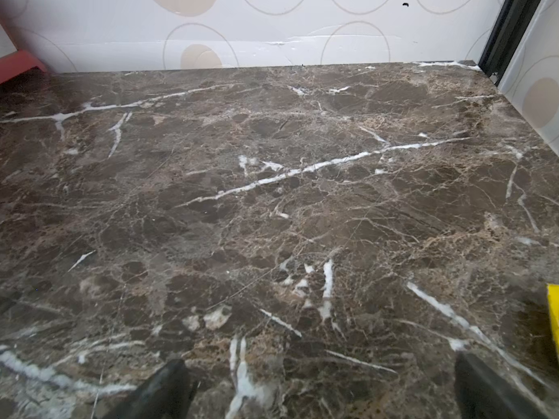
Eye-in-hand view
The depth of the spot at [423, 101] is 0.292 m.
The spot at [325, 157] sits 0.253 m from the camera.
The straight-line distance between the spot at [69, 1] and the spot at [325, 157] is 0.377 m.
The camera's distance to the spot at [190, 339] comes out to 0.169 m.
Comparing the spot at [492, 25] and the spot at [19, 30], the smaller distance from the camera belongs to the spot at [492, 25].
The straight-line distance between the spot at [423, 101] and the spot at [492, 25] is 0.192 m.
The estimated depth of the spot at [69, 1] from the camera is 0.385 m.
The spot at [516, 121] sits 0.255 m from the camera.
